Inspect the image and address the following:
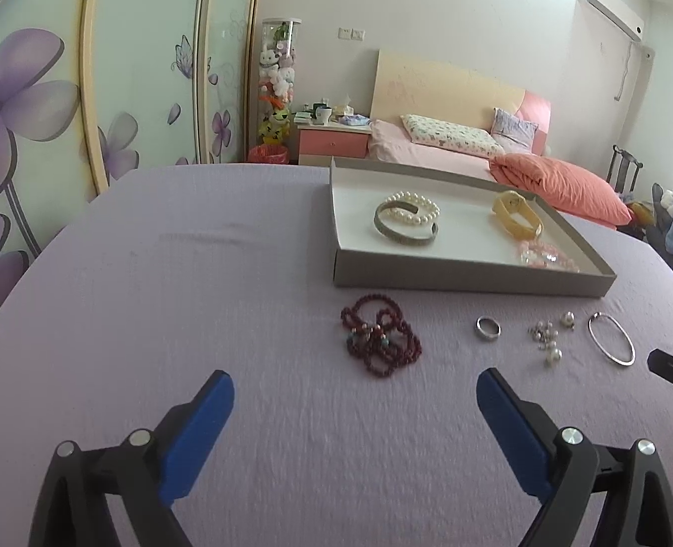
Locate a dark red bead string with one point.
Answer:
[381, 339]

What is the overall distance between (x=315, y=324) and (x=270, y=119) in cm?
200.7

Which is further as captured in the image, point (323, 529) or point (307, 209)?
point (307, 209)

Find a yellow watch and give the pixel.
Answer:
[518, 217]

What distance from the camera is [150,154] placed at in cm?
89.1

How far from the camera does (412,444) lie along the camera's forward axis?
0.476 feet

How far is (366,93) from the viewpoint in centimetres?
192.4

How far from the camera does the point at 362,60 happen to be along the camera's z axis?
1.77 metres

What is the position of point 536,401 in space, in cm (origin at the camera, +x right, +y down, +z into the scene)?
(13.8, 8.7, 16.6)

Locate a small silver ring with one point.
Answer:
[487,327]

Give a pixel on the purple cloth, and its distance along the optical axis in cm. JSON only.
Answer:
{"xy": [168, 284], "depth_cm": 22.2}

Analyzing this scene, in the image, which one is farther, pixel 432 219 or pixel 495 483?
pixel 432 219

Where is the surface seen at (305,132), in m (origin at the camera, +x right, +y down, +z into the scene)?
(-0.203, -0.895, 1.794)

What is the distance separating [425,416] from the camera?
0.520 ft

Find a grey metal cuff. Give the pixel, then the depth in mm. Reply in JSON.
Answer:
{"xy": [404, 229], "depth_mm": 312}

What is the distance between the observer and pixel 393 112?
1.95m

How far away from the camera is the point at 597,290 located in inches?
10.02

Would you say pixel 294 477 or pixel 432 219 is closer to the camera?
pixel 294 477

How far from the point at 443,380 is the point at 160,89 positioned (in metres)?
1.23

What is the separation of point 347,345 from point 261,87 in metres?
2.06

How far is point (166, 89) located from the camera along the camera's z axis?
881 mm

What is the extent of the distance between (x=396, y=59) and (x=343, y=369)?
221.5cm

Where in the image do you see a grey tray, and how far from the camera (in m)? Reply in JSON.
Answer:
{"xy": [462, 279], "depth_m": 0.234}
